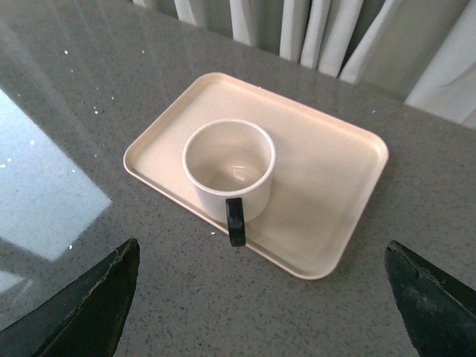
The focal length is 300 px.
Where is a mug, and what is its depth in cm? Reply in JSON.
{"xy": [228, 156], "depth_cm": 35.6}
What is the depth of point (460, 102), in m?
0.38
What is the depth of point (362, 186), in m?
0.36
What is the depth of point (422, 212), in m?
0.34
